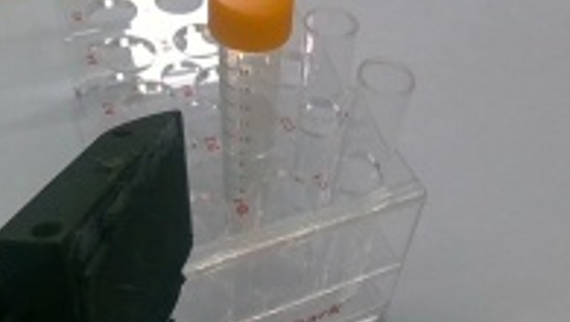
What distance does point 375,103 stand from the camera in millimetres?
162

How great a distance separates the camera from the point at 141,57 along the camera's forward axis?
21.6 centimetres

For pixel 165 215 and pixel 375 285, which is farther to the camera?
pixel 375 285

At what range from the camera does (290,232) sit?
16.9 centimetres

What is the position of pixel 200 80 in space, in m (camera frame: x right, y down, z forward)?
(-0.027, -0.026, 0.211)

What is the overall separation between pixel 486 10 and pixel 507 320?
8.26 inches

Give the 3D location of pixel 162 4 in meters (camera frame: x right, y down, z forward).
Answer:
(-0.044, -0.057, 0.236)

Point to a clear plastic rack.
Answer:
(290, 273)

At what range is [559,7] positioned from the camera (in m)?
0.382

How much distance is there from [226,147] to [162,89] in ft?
0.121

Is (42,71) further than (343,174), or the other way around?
(42,71)

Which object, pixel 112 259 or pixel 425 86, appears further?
pixel 425 86

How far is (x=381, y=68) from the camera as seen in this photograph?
0.163 m

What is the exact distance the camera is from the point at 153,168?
84 millimetres

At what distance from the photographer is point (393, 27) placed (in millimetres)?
353

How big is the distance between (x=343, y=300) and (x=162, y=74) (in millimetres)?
94

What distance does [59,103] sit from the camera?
0.298m

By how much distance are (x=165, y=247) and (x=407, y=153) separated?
214 mm
